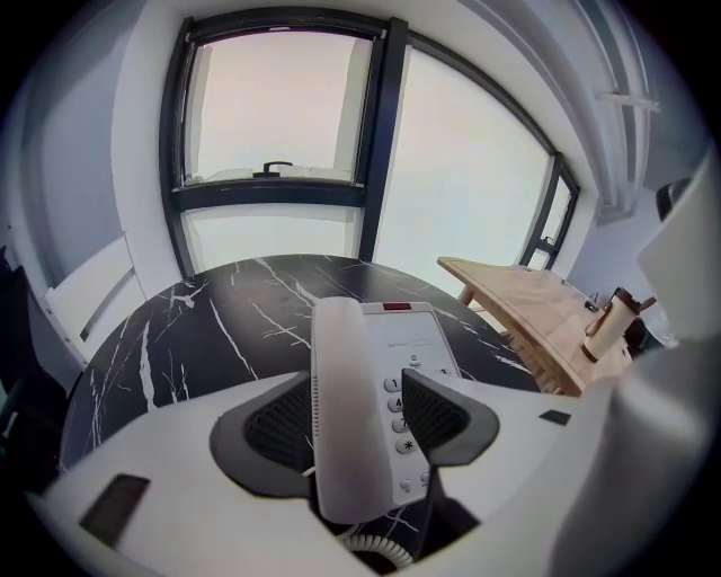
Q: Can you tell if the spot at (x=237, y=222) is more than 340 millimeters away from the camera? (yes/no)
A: Yes.
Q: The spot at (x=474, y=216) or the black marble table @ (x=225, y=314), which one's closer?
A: The black marble table @ (x=225, y=314).
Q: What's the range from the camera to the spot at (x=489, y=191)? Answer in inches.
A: 33.5 inches.
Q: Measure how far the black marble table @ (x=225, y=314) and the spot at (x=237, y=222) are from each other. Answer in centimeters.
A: 62.7 centimeters.
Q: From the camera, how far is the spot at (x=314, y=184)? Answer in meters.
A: 0.640 meters.
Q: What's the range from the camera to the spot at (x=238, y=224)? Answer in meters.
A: 0.666 meters.
